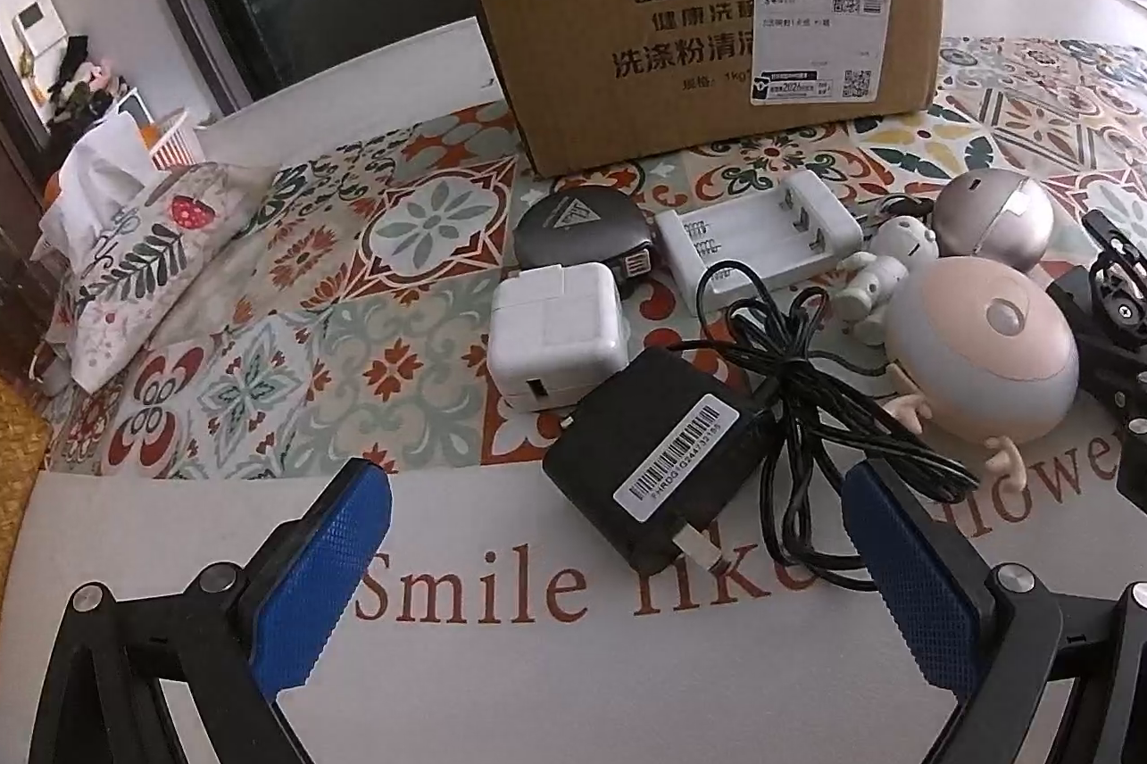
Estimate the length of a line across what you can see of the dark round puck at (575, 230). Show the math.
Actual size ≈ 6.1 cm
Edges: (520, 216), (658, 253)
Apparent size = √((658 − 520)² + (253 − 216)²) = 143 px
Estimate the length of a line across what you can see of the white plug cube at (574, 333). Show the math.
Actual size ≈ 4.6 cm
Edges: (487, 349), (624, 325)
Apparent size = √((624 − 487)² + (349 − 325)²) = 139 px
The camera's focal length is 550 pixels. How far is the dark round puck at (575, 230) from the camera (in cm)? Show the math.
Distance = focal length × actual size ÷ apparent size = 550 × 6.1 ÷ 143 = 23.5 cm
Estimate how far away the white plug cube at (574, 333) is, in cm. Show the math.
Distance = focal length × actual size ÷ apparent size = 550 × 4.6 ÷ 139 = 18.2 cm
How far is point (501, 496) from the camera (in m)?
0.174
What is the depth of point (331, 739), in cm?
11.9
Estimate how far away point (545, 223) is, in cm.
22.2
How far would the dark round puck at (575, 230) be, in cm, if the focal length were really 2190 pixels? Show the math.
Distance = focal length × actual size ÷ apparent size = 2190 × 6.1 ÷ 143 = 93.4 cm
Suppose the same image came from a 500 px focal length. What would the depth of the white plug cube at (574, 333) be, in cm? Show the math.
Distance = focal length × actual size ÷ apparent size = 500 × 4.6 ÷ 139 = 16.5 cm
